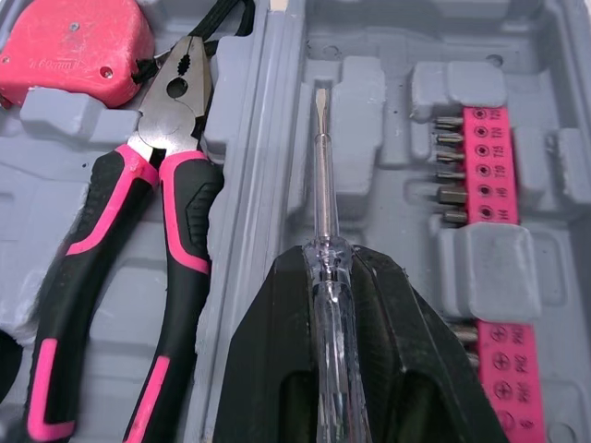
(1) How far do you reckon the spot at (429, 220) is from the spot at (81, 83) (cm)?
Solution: 14.1 centimetres.
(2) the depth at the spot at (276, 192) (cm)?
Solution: 12.4 centimetres.
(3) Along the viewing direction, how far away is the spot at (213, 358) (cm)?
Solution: 10.7 centimetres.
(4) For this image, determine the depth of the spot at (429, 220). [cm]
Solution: 12.5 centimetres.
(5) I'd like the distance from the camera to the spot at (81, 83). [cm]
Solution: 14.1 centimetres.
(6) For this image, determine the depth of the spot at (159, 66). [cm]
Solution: 15.3 centimetres.
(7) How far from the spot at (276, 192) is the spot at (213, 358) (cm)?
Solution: 5.6 centimetres.
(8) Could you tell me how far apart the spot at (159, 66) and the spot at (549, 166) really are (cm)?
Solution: 15.6 centimetres.
